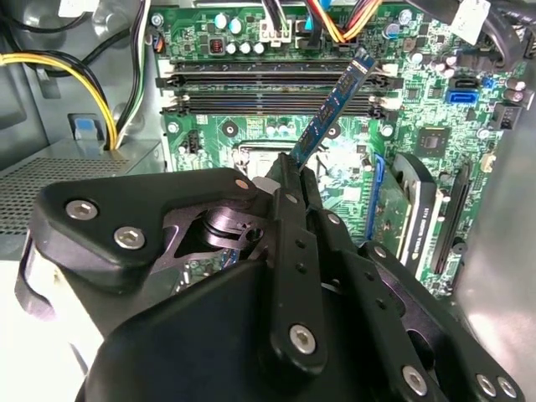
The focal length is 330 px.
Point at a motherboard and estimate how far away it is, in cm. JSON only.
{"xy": [403, 167], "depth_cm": 21.0}
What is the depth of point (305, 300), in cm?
7.8
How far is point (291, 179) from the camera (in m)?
0.148
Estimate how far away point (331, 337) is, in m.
0.080
